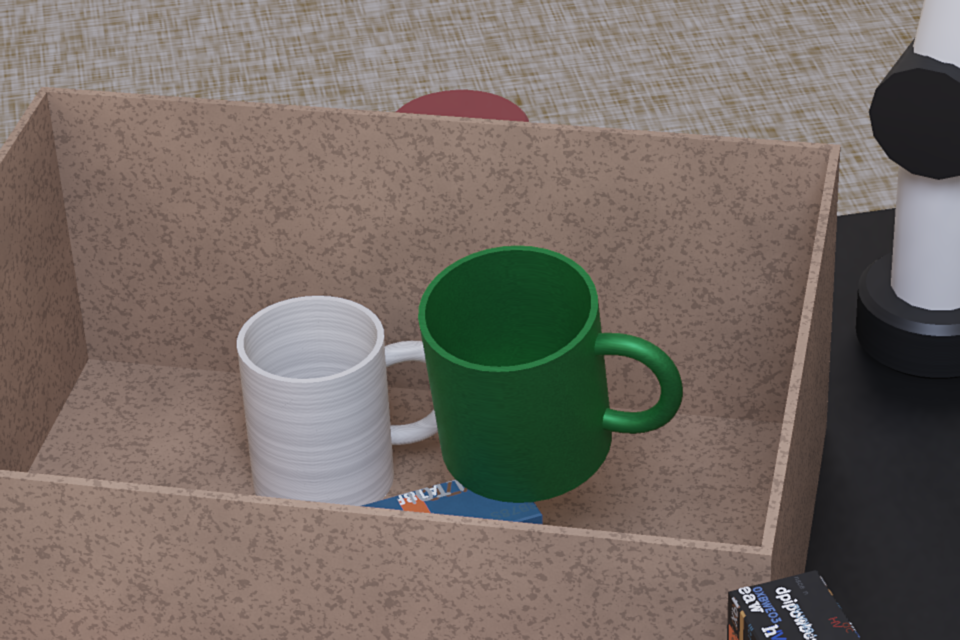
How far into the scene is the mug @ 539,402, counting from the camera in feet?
I'd say 3.7 feet.

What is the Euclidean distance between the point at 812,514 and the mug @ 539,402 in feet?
My estimate is 0.7 feet.

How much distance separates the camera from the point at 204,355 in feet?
Roughly 4.5 feet from the viewpoint.

